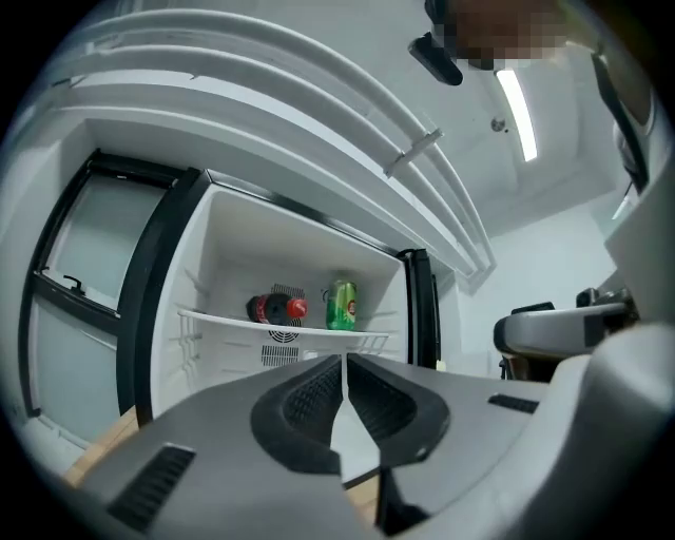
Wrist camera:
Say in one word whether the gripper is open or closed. Closed
Distance of the can at (341, 305) from the lens? 325mm.
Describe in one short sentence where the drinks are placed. The drinks are on a white shelf inside an open fridge.
Say the depth of the bottle at (274, 307). 235mm.
Estimate the camera's range to pixel (341, 127). 660mm.
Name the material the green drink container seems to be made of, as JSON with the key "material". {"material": "metal"}
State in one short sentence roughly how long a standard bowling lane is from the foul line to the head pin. A standard bowling lane is about 18 metres (60 feet) long from the foul line to the head pin.
